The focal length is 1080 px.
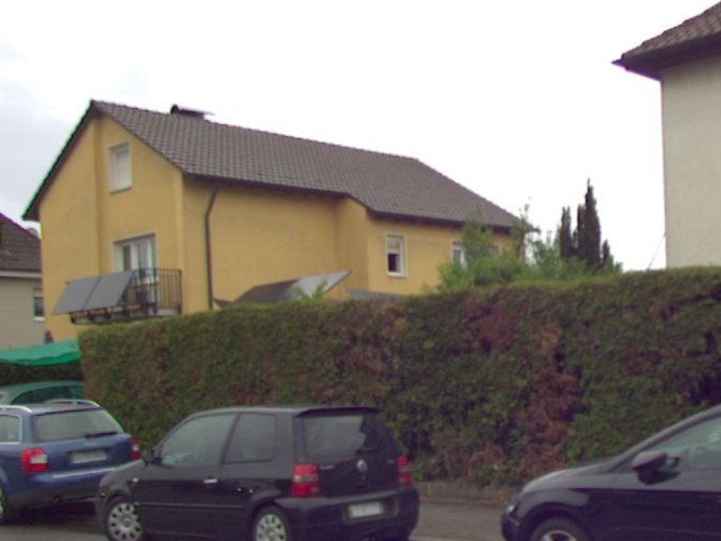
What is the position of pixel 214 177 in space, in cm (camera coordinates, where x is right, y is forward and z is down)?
(-380, 2963, -233)

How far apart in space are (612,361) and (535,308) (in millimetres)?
1152

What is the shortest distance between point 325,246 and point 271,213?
6.92 feet

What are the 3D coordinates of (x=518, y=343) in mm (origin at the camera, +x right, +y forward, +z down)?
(1806, 12095, 811)

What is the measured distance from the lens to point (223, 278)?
30374 mm

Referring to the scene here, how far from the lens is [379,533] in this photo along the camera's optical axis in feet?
31.7

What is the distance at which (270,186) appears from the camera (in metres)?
30.8

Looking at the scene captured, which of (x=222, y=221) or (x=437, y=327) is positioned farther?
(x=222, y=221)

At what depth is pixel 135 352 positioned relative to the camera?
1771cm

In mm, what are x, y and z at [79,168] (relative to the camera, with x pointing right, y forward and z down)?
(-8193, 33661, -2829)

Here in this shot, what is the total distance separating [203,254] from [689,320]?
68.9 feet

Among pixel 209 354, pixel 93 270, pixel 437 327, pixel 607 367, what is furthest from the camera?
pixel 93 270

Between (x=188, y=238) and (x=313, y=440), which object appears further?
(x=188, y=238)

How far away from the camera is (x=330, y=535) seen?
9.32m

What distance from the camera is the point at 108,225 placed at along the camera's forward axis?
32915 millimetres

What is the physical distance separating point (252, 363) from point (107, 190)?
61.2 feet

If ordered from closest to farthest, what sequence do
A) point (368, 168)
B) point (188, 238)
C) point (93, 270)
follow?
point (188, 238), point (93, 270), point (368, 168)

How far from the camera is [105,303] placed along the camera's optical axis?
96.6 ft

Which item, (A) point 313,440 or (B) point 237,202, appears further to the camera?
(B) point 237,202

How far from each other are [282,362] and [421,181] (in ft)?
77.5

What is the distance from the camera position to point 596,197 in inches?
656

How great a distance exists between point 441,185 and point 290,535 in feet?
99.3

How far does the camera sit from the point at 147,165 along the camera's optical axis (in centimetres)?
3136
